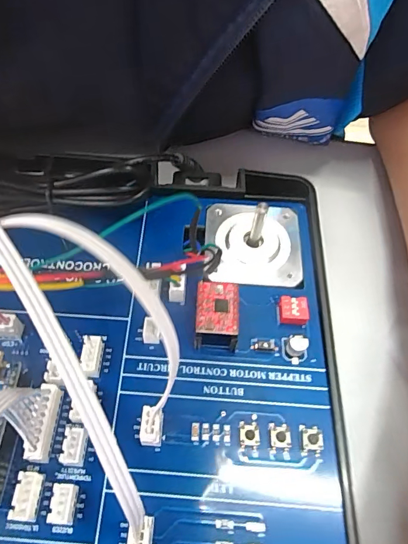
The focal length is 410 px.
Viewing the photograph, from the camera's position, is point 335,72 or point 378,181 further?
point 378,181

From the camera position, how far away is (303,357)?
0.513 feet

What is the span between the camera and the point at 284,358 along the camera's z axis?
15.7 centimetres

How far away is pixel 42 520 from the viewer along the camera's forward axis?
124 millimetres

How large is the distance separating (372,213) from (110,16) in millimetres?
175

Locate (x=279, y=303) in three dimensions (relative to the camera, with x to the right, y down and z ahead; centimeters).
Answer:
(2.9, 1.2, 16.3)

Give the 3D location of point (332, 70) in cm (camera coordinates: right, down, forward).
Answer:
(5.7, -9.1, 18.6)

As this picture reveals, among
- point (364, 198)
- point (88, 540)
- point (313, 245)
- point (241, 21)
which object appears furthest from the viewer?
point (364, 198)

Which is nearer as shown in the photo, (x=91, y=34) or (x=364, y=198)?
(x=91, y=34)

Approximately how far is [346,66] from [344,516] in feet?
0.582

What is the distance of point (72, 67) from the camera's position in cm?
18.2

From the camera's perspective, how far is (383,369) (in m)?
0.197

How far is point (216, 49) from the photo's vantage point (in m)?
0.164

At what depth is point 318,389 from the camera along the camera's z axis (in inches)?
5.94

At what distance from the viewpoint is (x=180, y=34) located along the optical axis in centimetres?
16.2

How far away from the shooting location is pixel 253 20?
0.500ft

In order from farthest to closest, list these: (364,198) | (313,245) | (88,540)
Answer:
(364,198) → (313,245) → (88,540)

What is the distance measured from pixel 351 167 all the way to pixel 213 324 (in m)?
0.171

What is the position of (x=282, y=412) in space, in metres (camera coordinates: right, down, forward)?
(0.027, 0.048, 0.145)

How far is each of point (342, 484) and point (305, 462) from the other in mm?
13

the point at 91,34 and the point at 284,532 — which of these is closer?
the point at 284,532

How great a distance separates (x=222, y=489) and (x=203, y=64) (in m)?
0.162

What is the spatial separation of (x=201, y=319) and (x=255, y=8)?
0.115 meters
